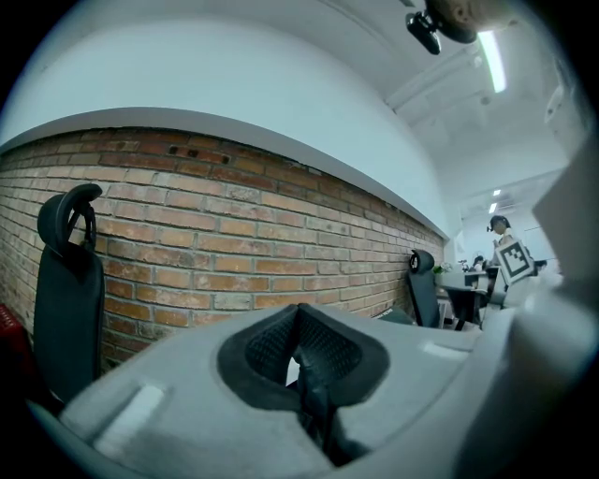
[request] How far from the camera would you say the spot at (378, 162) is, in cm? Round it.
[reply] The camera is 61 cm from the spot at (378, 162).
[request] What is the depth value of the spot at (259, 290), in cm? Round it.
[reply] I'd say 42 cm.
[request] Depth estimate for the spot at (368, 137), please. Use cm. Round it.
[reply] The camera is 61 cm from the spot at (368, 137).
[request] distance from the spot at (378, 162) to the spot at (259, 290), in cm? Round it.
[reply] approx 79 cm
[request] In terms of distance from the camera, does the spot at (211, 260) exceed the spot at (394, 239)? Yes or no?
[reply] no
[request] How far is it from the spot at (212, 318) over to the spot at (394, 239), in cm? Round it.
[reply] Estimated: 105 cm.
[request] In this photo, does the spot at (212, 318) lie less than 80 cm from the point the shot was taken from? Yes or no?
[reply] yes
